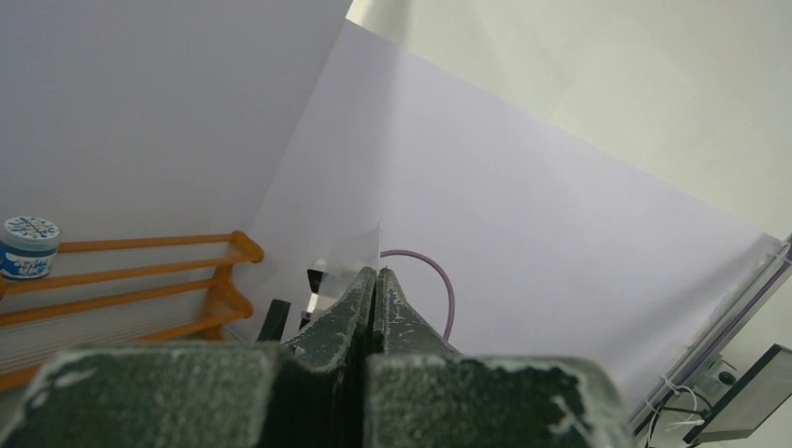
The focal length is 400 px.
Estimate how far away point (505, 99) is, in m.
0.92
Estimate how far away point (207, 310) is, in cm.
103.2
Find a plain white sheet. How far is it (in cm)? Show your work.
Location: (595, 263)
Endpoints: (278, 170), (667, 367)
Span in the image = sqrt((667 - 278)^2 + (367 - 170)^2) = 436 px
Physical span: about 100.2 cm
Depth = focal length * physical span / span in the image = 400 * 100.2 / 436 = 91.9 cm
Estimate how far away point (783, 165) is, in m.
0.76
